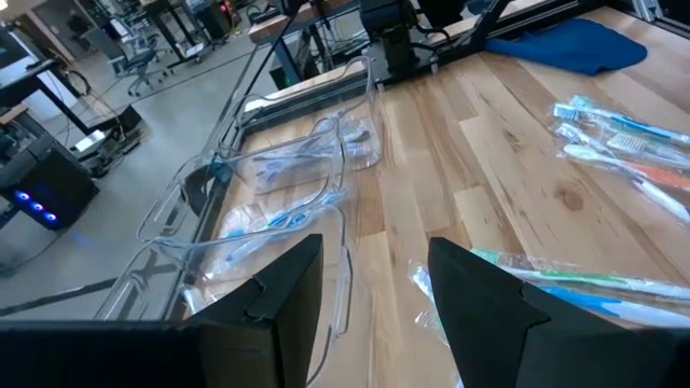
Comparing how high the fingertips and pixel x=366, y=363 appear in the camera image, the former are higher.
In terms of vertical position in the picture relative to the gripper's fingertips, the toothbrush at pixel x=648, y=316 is further down.
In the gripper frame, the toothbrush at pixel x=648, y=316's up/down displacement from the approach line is 112mm down.
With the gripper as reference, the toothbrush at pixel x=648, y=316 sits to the right.
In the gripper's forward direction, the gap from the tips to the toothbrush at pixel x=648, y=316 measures 111mm.
